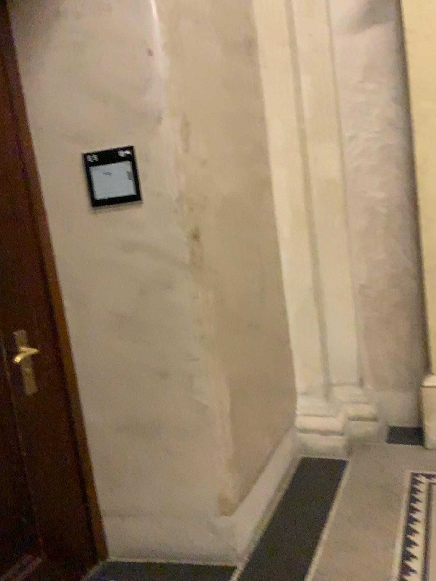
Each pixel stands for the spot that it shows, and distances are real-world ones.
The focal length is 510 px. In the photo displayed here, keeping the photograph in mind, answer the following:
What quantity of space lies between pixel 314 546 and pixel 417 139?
199 centimetres

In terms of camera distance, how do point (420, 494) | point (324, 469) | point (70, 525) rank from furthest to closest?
point (324, 469) → point (420, 494) → point (70, 525)

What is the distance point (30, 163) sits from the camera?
1981 millimetres

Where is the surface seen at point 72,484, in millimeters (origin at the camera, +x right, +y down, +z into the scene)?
(-601, 805, 2126)

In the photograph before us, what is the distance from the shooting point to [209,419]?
6.69ft

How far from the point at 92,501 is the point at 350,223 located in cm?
203

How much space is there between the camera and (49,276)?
2.04 m

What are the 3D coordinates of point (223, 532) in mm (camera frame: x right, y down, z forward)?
(25, 1000, 2122)

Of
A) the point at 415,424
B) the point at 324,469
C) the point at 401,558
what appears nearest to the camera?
the point at 401,558

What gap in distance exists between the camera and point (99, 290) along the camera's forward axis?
2029 mm

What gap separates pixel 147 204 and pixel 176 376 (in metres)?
0.68

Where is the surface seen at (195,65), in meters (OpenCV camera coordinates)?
(-0.09, -0.92, 2.06)

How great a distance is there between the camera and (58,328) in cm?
207

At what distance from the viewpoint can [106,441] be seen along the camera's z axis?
215 centimetres

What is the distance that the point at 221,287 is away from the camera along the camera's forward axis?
2166mm

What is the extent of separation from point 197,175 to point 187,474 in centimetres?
121

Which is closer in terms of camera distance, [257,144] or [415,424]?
[257,144]

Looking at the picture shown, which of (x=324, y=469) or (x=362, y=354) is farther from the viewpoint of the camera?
(x=362, y=354)

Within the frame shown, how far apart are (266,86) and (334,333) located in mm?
1434

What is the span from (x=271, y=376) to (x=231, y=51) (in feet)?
5.37

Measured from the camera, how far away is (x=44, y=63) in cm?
191

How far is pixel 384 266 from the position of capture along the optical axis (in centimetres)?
301

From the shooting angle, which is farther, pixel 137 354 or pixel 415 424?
pixel 415 424
